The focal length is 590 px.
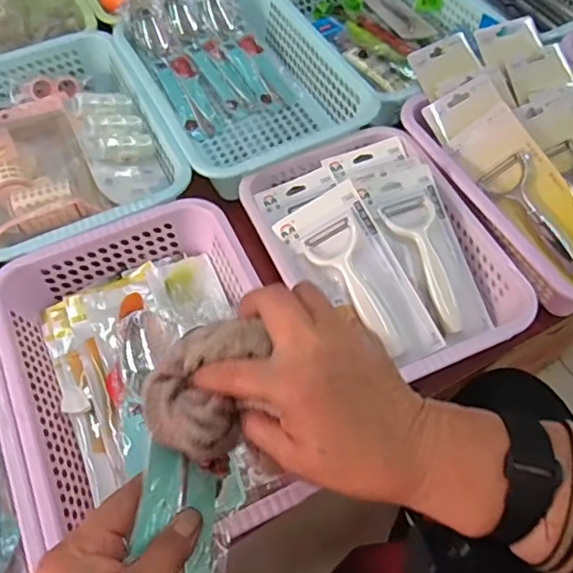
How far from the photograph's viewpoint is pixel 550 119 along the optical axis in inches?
26.46

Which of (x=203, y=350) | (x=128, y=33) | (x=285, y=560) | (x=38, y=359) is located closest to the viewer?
(x=203, y=350)

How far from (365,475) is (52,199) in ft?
1.55

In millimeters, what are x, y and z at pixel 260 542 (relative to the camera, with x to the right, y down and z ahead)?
(-41, 400, 922)

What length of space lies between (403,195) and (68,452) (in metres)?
0.42

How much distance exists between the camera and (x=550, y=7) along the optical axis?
3.078 feet

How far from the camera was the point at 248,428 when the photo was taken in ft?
1.14

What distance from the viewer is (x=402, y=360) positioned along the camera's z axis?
1.933 feet

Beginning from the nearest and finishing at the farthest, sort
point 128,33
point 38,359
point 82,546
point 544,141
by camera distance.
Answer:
point 82,546, point 38,359, point 544,141, point 128,33

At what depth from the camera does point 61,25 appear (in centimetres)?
85.9

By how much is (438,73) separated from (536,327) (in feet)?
1.19

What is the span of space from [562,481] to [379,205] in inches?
14.99

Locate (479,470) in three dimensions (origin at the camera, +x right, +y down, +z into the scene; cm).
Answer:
(10.0, 9.5, 30.6)

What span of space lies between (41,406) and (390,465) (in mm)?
357

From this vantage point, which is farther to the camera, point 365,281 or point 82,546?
point 365,281

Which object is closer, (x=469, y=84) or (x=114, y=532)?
(x=114, y=532)

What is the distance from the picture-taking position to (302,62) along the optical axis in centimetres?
82.9

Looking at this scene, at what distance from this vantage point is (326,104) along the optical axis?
80.5 cm

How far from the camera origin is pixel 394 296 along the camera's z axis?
59.8 cm

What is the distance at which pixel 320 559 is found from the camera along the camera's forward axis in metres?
0.92

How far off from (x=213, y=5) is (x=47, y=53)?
0.24 m

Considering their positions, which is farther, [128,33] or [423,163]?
[128,33]

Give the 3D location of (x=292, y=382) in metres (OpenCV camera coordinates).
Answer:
(0.003, 0.052, 0.318)
